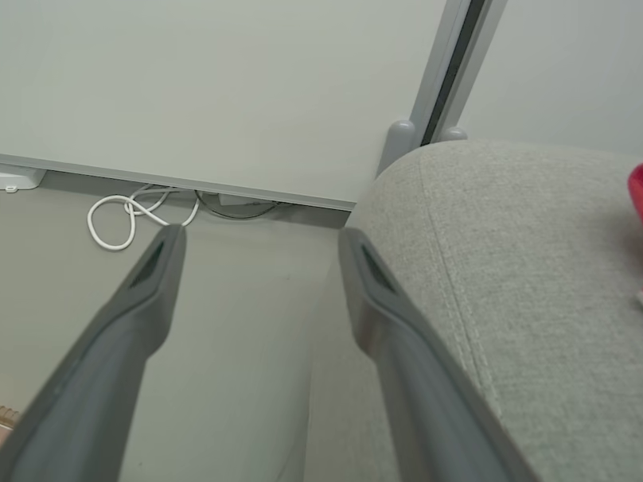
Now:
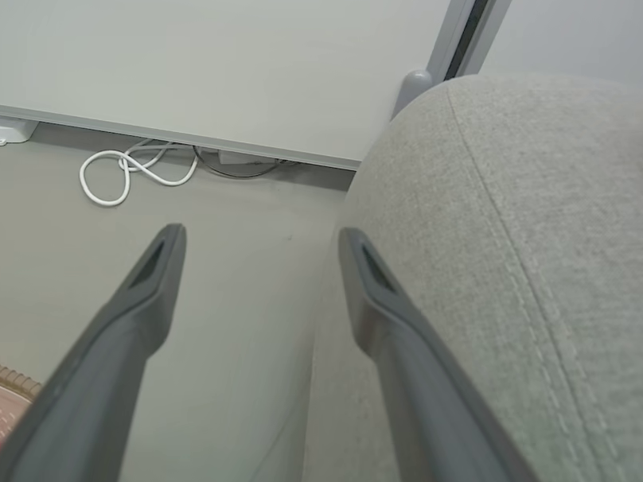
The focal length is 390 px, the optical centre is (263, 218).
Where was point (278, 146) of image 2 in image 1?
[275, 190]
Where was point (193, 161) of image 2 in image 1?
[195, 204]
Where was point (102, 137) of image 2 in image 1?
[107, 184]
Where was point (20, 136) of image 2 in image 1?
[30, 183]
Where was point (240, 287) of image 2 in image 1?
[241, 327]
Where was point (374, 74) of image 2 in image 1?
[361, 124]
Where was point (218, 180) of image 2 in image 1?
[219, 221]
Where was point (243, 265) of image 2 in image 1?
[244, 305]
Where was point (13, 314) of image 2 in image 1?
[27, 359]
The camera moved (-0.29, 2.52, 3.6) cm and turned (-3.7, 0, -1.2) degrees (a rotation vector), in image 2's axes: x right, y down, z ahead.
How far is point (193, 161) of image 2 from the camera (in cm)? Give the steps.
In image 1: (195, 204)
Lens distortion: small
Corrected for the turn = (195, 204) rotated by (3.7, 0, 1.2) degrees = (195, 177)
Shift in y = 177 - 161 = 16 px
Pixels from centre = 177 - 218 = -41 px
Depth = (focal length * move down - pixels from centre * move ahead) / shift = (390 * 2.52 - (-41) * 3.6) / 16 = (982.8 - (-147.6)) / 16 = 1130.4 / 16 = 70.7 cm
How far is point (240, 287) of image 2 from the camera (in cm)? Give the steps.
In image 1: (241, 327)
Lens distortion: small
Corrected for the turn = (241, 327) rotated by (3.7, 0, 1.2) degrees = (239, 300)
Shift in y = 300 - 287 = 13 px
Pixels from centre = 300 - 218 = 82 px
Depth = (focal length * move down - pixels from centre * move ahead) / shift = (390 * 2.52 - 82 * 3.6) / 13 = (982.8 - 295.2) / 13 = 687.6 / 13 = 52.9 cm
